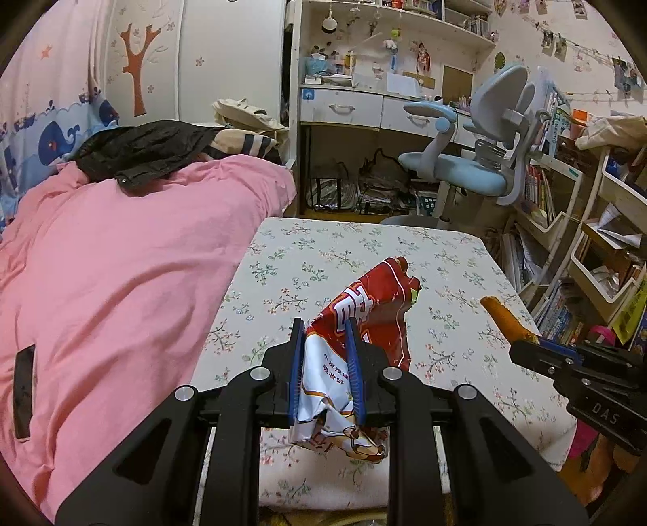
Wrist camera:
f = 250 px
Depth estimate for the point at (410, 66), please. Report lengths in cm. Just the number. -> 127.3
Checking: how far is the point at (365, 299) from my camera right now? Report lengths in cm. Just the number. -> 13.3
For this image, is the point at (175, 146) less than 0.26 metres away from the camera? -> Nope.
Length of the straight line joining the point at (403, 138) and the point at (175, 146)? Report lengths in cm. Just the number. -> 151.2
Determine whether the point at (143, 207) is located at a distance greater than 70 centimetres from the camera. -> Nope.
